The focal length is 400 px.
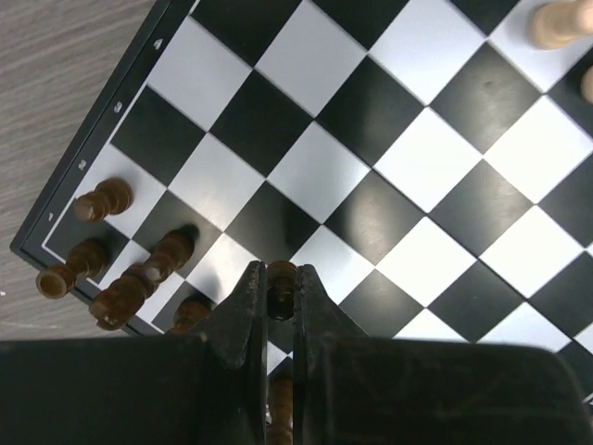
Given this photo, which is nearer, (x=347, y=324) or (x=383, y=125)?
(x=347, y=324)

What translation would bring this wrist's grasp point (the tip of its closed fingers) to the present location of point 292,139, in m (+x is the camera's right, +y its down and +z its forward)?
(0.005, -0.053, 0.018)

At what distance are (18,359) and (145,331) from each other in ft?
0.59

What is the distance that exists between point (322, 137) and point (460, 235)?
0.07m

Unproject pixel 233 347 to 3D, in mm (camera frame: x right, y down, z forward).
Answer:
(-12, 23, 74)

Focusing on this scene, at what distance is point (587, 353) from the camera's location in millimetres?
190

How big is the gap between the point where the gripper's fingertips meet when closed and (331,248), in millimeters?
39

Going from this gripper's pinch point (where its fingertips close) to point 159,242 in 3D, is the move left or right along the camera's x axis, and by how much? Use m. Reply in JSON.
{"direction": "left", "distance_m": 0.055}

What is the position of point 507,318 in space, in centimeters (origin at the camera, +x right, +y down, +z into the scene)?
(9.7, 4.4, 18.7)

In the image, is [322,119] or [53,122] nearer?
[322,119]

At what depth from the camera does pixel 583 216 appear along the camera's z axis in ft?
0.56

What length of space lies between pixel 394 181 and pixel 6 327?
228 millimetres

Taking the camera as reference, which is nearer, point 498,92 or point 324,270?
point 498,92

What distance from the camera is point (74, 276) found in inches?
6.53

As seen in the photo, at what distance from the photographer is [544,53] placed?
0.15m

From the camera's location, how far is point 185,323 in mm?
179

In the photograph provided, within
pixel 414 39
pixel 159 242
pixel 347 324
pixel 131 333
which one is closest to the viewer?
pixel 347 324

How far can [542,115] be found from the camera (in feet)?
0.52

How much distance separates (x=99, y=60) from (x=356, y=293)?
15.7 cm

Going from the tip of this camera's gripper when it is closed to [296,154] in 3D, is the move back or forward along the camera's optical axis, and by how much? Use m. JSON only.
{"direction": "forward", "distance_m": 0.020}

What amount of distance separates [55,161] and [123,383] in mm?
196

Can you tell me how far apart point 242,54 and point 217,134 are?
34mm

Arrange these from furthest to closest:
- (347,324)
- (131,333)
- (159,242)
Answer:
1. (131,333)
2. (159,242)
3. (347,324)

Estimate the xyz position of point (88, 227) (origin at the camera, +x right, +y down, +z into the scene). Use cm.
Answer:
(-9.8, 0.2, 18.4)

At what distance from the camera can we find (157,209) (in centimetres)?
18.0

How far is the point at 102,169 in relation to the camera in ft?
0.58

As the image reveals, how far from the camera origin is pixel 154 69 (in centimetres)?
16.2
